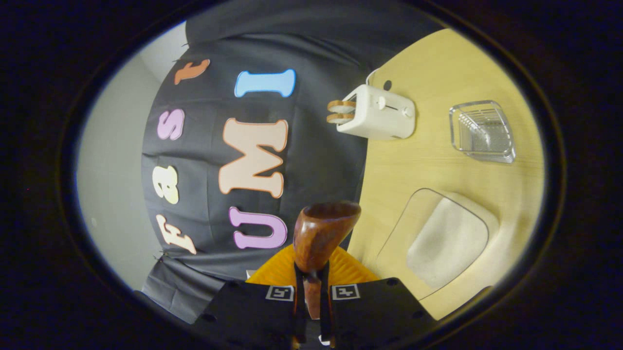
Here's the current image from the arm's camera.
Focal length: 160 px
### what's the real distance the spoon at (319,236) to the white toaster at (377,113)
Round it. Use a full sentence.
The real-world distance between the spoon at (319,236) and the white toaster at (377,113) is approximately 0.33 metres.

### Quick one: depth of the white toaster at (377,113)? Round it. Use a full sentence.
From where the picture was taken, the white toaster at (377,113) is about 0.30 metres away.

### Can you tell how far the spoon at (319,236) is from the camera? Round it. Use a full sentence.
From the viewpoint of this photo, the spoon at (319,236) is 0.08 metres away.

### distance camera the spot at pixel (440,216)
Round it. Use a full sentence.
Looking through the camera, the spot at pixel (440,216) is about 0.21 metres away.

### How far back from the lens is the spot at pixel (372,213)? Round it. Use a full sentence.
Looking through the camera, the spot at pixel (372,213) is about 0.51 metres away.

